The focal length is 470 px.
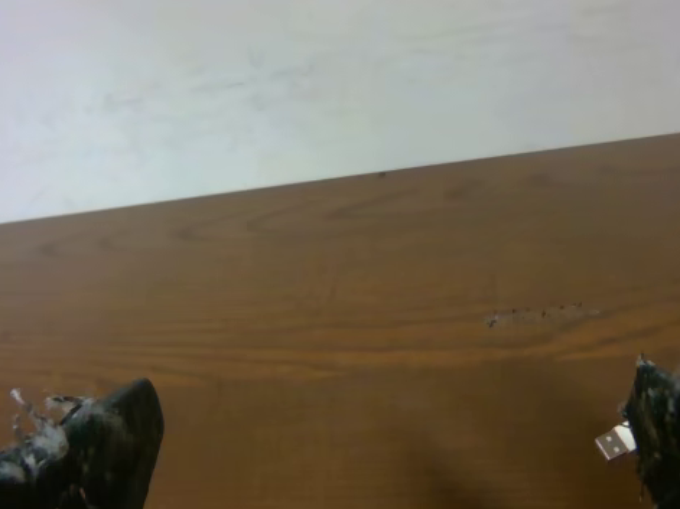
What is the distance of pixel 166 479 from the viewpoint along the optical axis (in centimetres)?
29.3

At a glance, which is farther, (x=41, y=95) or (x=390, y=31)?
(x=41, y=95)

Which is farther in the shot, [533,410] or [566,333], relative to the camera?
[566,333]

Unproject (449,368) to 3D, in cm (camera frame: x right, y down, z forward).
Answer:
(7.5, 7.7, 31.3)

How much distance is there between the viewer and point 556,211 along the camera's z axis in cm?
44.2

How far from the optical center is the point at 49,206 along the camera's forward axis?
0.724m

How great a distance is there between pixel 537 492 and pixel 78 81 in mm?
660

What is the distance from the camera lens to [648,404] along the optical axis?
0.082 metres

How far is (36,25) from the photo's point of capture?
579 millimetres

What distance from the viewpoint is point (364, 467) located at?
10.51 inches

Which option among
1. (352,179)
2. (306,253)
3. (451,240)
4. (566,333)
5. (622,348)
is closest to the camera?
(622,348)

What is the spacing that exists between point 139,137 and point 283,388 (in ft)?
1.470

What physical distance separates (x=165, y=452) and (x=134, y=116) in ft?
1.500

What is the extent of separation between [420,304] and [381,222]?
14.6 centimetres

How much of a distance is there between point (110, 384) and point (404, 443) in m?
0.240

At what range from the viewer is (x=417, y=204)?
0.515 metres

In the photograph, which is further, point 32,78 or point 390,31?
point 32,78

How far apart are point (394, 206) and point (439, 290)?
6.34 inches

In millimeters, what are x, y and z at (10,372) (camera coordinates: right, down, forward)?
(-277, 100, 420)

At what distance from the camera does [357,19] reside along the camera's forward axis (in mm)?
508

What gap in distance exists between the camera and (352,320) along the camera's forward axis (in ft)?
1.233

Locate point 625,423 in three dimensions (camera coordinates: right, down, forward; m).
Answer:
(0.160, 0.095, 0.248)

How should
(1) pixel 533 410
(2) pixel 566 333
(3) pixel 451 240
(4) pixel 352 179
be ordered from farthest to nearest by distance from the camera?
(4) pixel 352 179
(3) pixel 451 240
(2) pixel 566 333
(1) pixel 533 410
